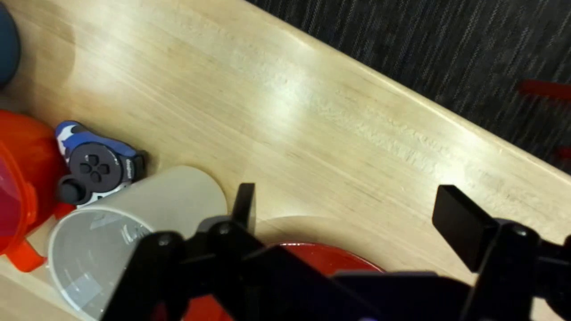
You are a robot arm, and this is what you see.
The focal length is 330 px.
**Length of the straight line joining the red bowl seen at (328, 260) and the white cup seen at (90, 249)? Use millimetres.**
196

